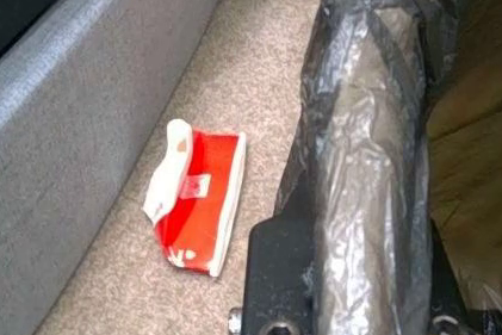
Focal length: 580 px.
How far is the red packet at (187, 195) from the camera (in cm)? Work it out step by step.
Real span ≈ 10.1 cm
Edges: (148, 187), (236, 207)
Apparent span = √((236 − 148)² + (207 − 187)²) = 90 px
Distance from the camera = focal length × real span ÷ apparent span = 580 × 10.1 ÷ 90 = 65.1 cm
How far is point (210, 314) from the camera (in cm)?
60.2
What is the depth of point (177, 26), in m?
0.78
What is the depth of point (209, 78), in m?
0.81
